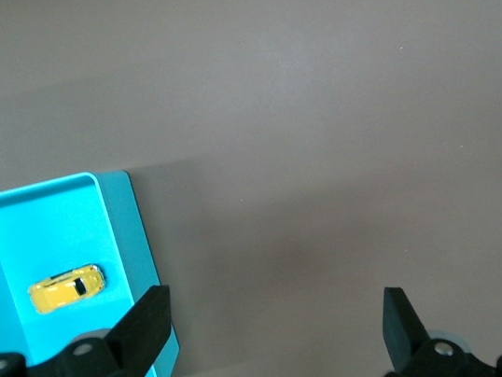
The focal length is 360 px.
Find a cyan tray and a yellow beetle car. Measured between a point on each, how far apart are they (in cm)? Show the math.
Cyan tray: pixel (55, 219), depth ≈ 54.2 cm
Yellow beetle car: pixel (65, 289), depth ≈ 51.8 cm
Gap in the image plane ≈ 10.2 cm
Depth gap = 54.2 − 51.8 = 2.4 cm
Distance = √(gap in the image plane² + depth gap²) = √(10.2² + 2.4²) = 10.5 cm
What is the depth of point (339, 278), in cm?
56.3
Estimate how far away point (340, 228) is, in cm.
55.5
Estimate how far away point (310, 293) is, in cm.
56.4
